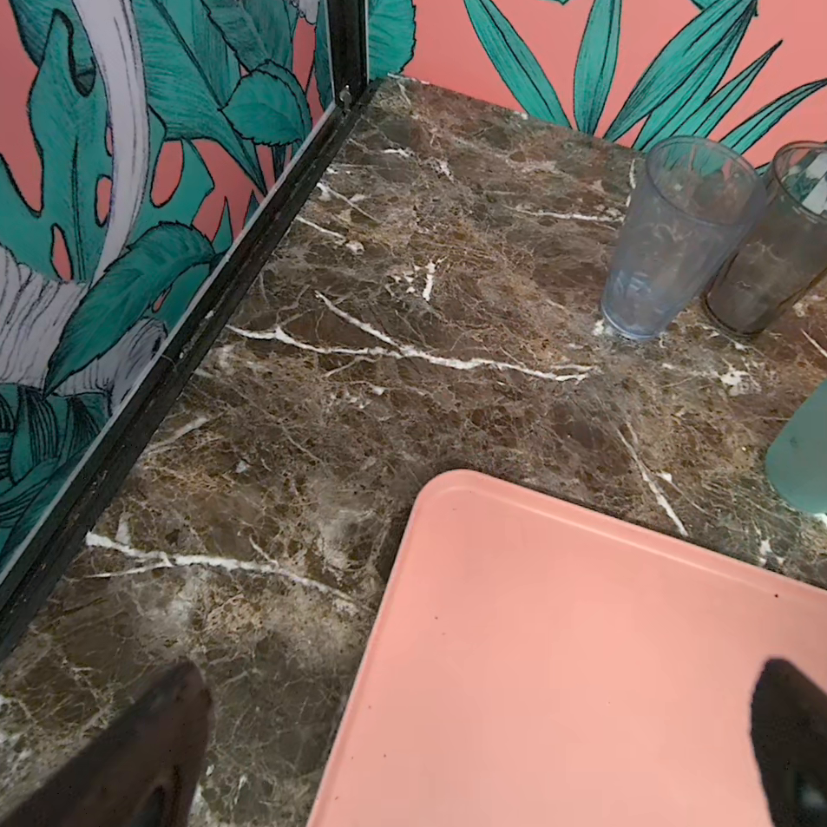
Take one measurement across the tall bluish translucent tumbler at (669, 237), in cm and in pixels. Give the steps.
True size ≈ 7.5 cm
Opposite edges: (629, 206), (715, 272)
Size in pixels = sqrt((715 - 629)^2 + (272 - 206)^2) = 108 px
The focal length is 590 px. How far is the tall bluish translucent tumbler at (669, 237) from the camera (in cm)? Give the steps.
Depth = focal length * true size / size in pixels = 590 * 7.5 / 108 = 41.0 cm
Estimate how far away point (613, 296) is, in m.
0.477
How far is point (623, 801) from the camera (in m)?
0.322
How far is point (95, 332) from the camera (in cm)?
40.3
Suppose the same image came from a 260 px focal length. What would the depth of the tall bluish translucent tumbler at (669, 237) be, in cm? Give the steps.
Depth = focal length * true size / size in pixels = 260 * 7.5 / 108 = 18.1 cm
